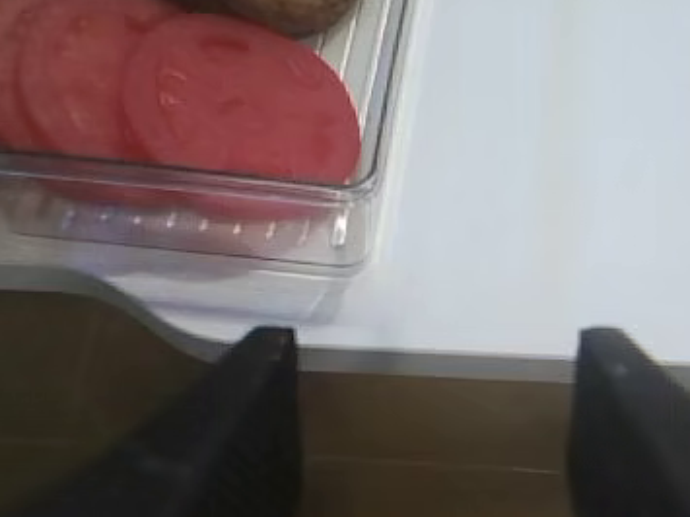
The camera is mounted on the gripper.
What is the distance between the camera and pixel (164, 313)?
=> It's 12.1 in away.
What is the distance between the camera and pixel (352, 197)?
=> It's 10.8 in away.
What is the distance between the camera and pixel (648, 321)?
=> It's 11.6 in away.
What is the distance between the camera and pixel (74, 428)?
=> It's 48.2 in away.
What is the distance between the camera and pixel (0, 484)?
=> It's 47.0 in away.
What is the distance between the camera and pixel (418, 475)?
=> It's 45.7 in away.
